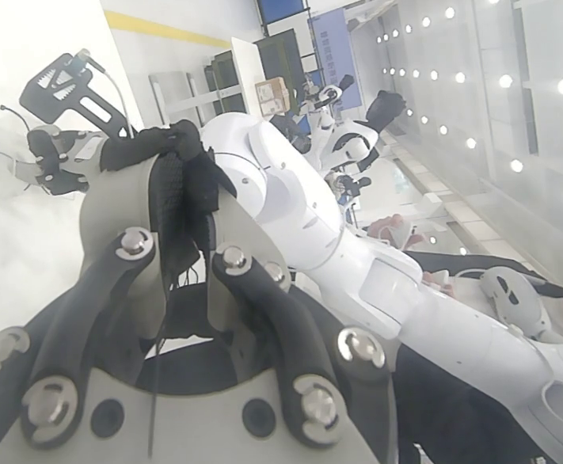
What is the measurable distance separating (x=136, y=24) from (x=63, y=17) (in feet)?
5.981

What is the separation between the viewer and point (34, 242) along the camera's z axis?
381mm

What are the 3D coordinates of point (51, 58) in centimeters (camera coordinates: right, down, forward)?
(-33.6, -25.1, 41.9)

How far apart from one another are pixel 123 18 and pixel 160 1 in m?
0.689

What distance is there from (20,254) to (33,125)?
0.168m

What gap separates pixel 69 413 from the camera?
61 mm

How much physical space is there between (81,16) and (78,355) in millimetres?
649

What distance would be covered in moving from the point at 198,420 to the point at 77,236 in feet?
1.560

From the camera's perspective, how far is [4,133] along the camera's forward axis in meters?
0.340

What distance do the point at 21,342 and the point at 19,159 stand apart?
40.4cm

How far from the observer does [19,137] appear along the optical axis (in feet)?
1.185

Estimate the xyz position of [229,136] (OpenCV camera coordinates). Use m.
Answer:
(-0.050, -0.090, 0.320)

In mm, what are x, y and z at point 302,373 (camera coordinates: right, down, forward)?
(2, 25, 75)

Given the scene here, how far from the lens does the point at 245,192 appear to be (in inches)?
12.29

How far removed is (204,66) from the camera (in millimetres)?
2988

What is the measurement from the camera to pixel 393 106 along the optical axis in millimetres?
2292

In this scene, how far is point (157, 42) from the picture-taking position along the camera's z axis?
2139 millimetres

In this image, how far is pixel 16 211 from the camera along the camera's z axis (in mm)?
355
